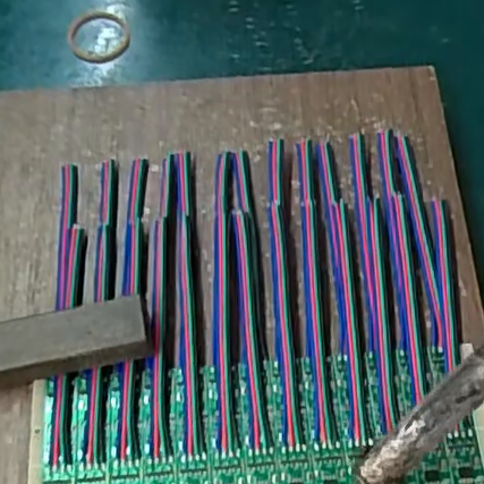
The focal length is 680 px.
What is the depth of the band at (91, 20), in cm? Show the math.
Edges: (67, 37), (131, 37)
True span ≈ 3.3 cm
Span in the image = 131 - 67 = 64 px
Distance from the camera = focal length * true span / span in the image = 680 * 3.3 / 64 = 35.1 cm
